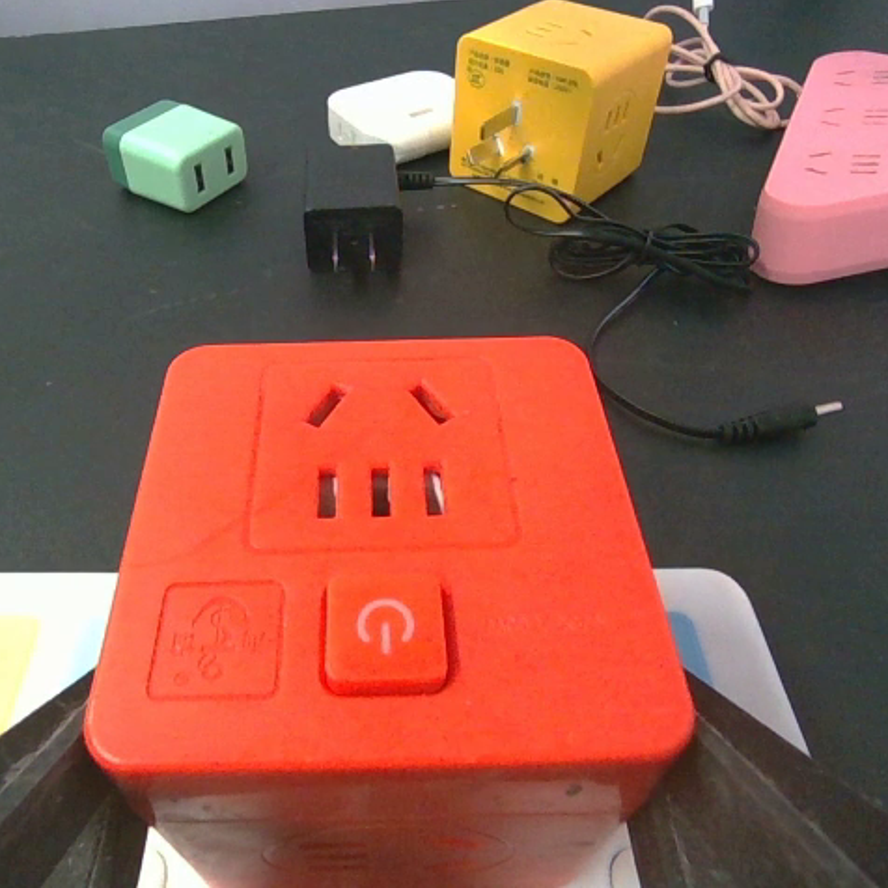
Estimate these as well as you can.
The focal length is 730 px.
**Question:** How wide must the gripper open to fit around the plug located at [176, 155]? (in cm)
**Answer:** Around 5.7 centimeters, I'd say.

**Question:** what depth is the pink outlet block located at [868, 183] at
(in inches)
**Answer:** Approximately 9.4 inches.

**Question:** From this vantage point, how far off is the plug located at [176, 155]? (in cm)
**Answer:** 28.4 centimeters or so.

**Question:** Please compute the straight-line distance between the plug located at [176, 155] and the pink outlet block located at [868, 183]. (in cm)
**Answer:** It comes to 24.6 centimeters.

